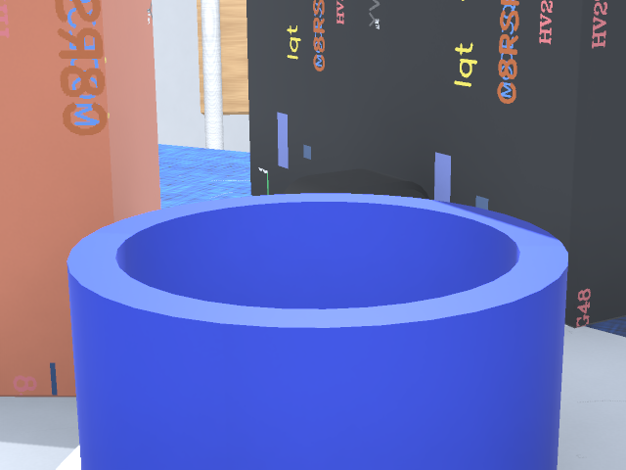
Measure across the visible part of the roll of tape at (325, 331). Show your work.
Physical size ≈ 8.7 cm
Edge pixels: (71, 331), (563, 331)
Size in pixels = 563 - 71 = 492 px
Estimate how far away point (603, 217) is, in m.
0.30
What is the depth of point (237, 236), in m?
0.24
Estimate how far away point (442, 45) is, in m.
0.34
